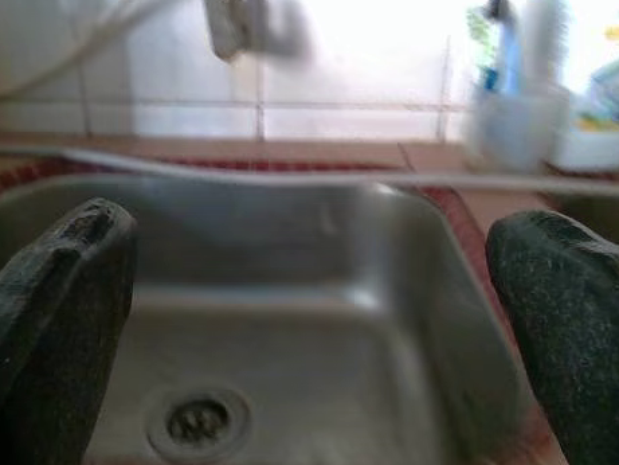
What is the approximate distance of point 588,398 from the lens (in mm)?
77

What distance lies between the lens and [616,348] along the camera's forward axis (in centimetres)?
7.1

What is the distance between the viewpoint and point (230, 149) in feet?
1.73

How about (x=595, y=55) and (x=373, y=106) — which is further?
(x=373, y=106)

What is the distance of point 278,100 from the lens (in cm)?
54.0

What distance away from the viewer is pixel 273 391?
1.525 ft

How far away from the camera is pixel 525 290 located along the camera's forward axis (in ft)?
0.30

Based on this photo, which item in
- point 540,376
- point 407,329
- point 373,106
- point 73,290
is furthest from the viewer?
point 373,106

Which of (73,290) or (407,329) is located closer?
(73,290)

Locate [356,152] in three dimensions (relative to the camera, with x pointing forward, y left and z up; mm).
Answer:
(532, -45, 79)

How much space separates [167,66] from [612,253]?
506 mm

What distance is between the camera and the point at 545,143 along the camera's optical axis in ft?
1.52

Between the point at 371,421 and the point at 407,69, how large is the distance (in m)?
0.33

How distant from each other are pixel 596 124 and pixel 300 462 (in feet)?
1.23

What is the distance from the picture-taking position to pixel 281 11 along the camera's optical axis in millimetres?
500

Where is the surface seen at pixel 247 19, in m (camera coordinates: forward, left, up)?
(0.496, 0.059, 0.203)

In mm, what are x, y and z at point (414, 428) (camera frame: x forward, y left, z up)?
(428, -78, -148)

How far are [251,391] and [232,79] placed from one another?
0.969ft

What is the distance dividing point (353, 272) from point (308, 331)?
71 mm

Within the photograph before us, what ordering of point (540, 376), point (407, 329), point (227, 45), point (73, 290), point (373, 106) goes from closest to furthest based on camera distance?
point (73, 290) < point (540, 376) < point (227, 45) < point (407, 329) < point (373, 106)

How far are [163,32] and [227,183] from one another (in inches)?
6.52

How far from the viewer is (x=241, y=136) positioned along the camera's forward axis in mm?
554

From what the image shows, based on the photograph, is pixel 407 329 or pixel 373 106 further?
pixel 373 106
